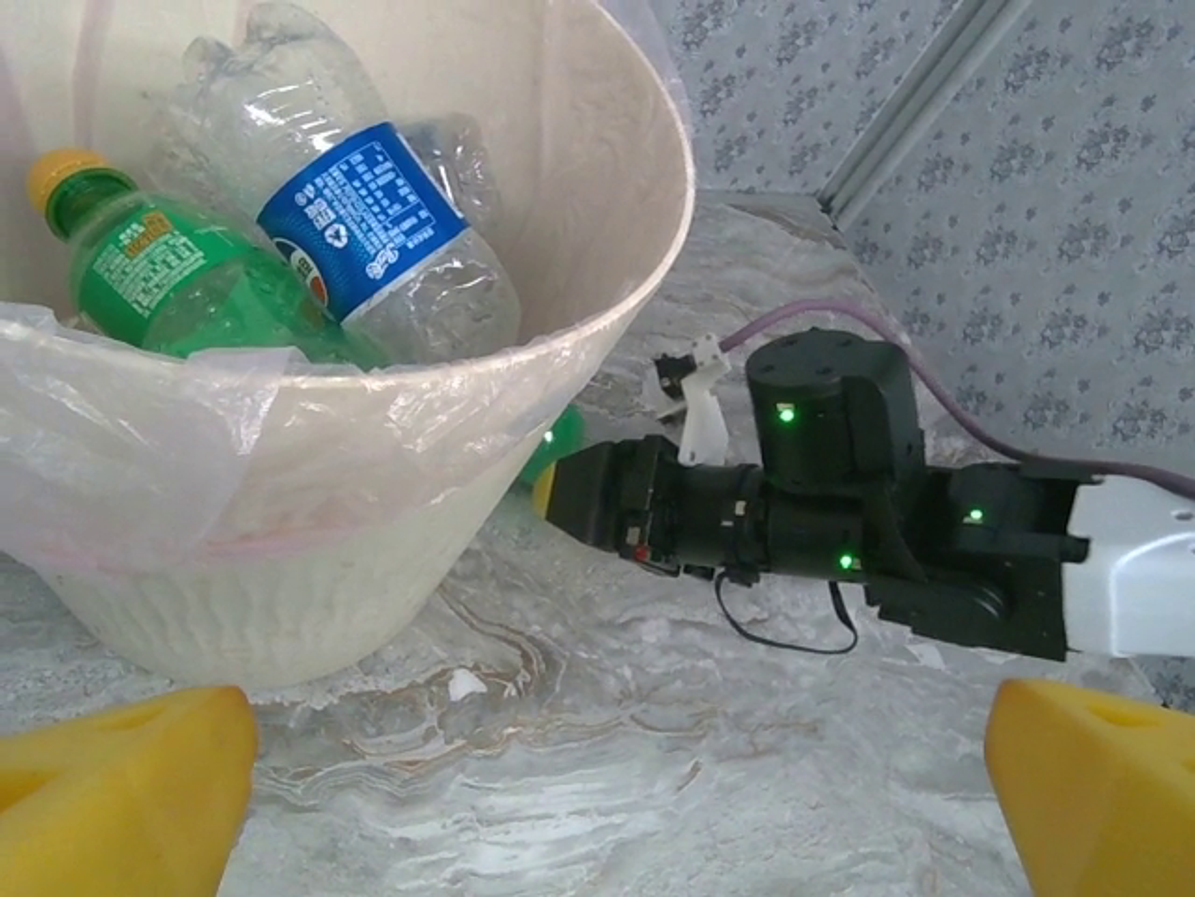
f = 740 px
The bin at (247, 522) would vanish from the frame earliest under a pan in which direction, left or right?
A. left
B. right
B
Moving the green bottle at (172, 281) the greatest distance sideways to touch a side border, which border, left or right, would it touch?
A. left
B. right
B
